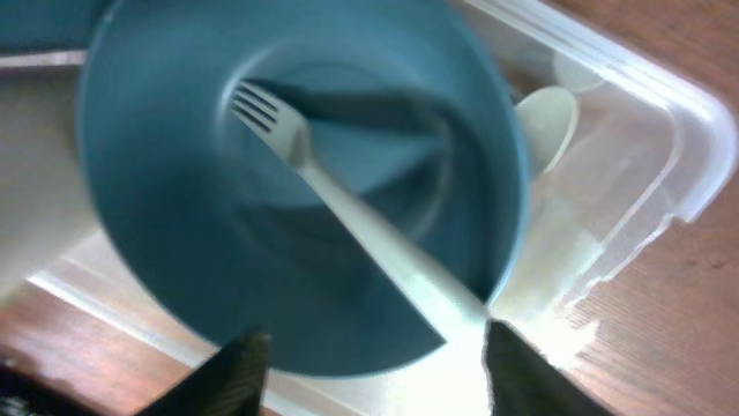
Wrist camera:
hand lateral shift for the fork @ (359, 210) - left: 3 millimetres
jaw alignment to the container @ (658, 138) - right: 147 millimetres; up: 25 millimetres
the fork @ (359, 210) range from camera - 158 millimetres
